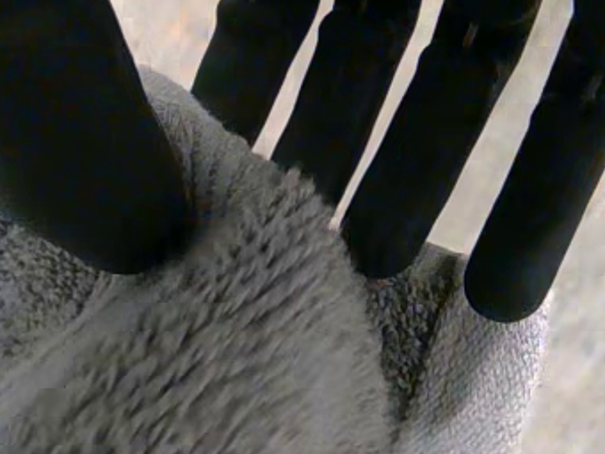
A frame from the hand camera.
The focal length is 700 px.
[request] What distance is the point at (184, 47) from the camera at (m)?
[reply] 0.82 metres
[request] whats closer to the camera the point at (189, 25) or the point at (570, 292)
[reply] The point at (570, 292)
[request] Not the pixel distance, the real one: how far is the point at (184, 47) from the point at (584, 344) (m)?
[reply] 0.54 metres
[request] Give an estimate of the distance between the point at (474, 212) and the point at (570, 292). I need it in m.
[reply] 0.11 metres
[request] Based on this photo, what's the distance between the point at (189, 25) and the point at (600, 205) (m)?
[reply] 0.49 metres
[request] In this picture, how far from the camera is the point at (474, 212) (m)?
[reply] 0.65 metres
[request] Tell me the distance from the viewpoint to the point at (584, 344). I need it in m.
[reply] 0.60 metres
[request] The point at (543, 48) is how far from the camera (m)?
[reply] 0.63 metres
